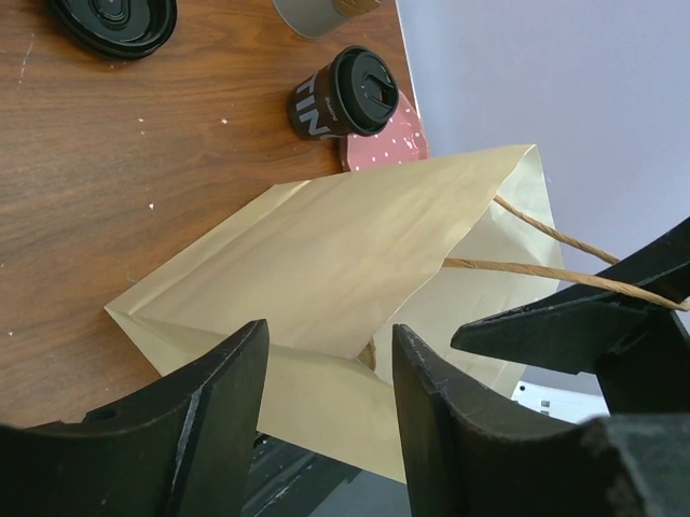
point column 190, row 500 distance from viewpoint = 7 cm
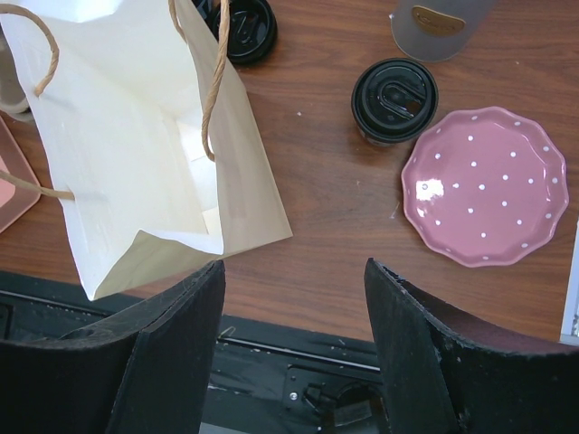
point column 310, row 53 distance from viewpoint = 48 cm
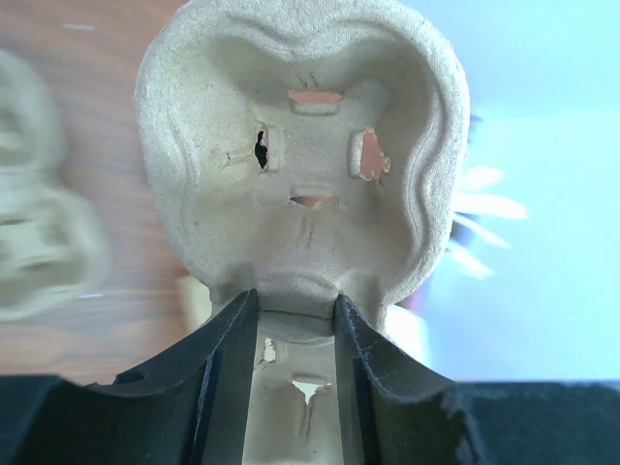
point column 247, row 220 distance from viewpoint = 15 cm
